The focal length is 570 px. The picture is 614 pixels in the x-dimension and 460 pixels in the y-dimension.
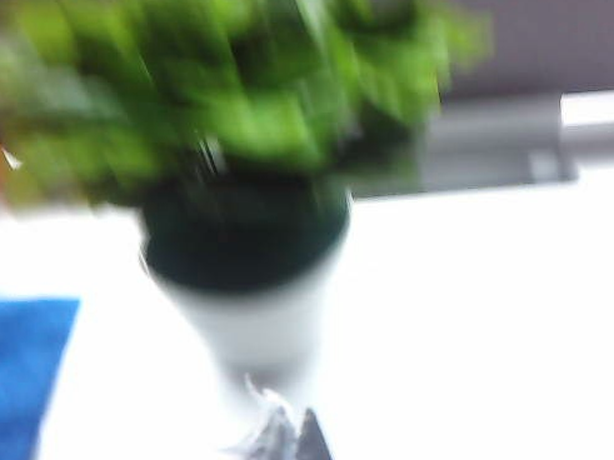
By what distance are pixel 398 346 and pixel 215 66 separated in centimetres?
30.0

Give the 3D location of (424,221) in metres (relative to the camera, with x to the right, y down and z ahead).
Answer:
(0.122, -0.008, 0.581)

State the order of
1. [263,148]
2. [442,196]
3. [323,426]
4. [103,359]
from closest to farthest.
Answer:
1. [263,148]
2. [323,426]
3. [103,359]
4. [442,196]

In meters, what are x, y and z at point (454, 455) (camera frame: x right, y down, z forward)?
(0.106, 0.162, 0.412)

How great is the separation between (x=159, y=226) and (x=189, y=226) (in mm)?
21

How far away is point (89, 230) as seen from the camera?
2.042 feet

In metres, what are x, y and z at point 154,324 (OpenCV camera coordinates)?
(-0.136, 0.084, 0.525)

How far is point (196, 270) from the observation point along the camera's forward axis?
407 mm

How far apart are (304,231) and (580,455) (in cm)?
25.5

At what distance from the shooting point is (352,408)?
0.45m

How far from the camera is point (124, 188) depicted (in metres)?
0.29

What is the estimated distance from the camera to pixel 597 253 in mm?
529

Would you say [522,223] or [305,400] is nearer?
[305,400]

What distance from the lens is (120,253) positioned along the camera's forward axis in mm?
594

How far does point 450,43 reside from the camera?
27.6 cm

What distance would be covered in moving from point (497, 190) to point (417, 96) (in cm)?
36.5

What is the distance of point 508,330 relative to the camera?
1.574 ft

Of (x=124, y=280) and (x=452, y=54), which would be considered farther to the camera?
(x=124, y=280)

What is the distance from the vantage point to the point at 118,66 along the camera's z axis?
26.4cm

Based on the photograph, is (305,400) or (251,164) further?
(305,400)

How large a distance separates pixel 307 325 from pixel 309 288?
0.05 metres

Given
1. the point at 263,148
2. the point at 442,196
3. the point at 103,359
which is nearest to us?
the point at 263,148

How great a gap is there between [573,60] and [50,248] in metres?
0.61
